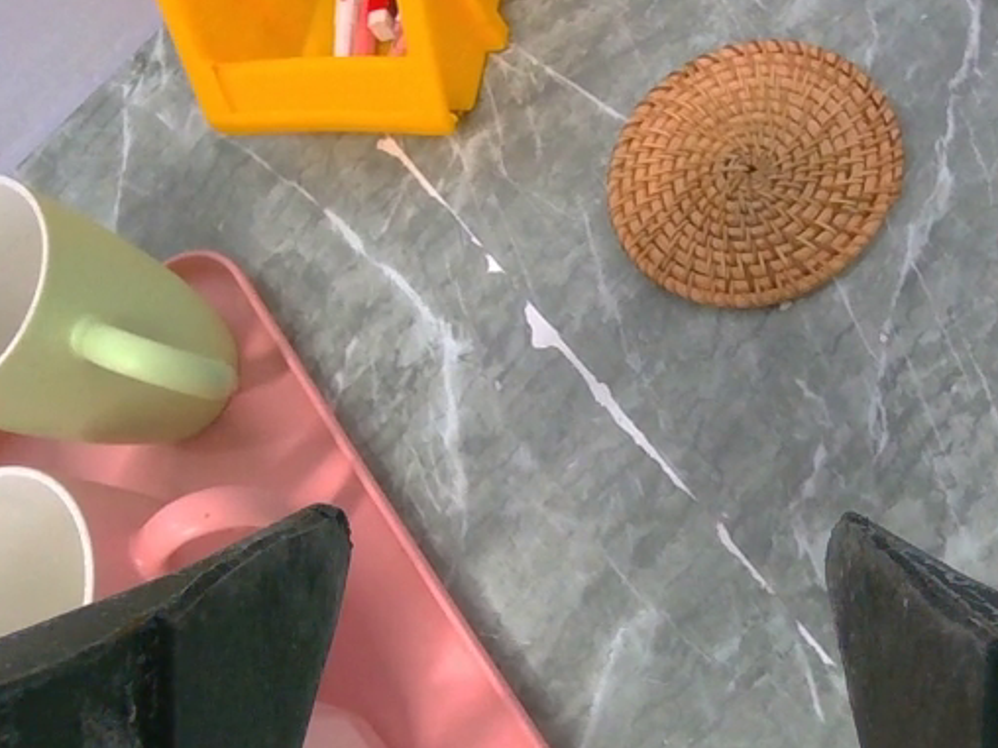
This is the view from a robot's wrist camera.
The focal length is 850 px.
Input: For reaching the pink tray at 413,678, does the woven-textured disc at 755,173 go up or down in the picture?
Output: down
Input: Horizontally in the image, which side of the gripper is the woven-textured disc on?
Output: right
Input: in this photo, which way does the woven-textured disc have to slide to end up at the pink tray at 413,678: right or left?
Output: left
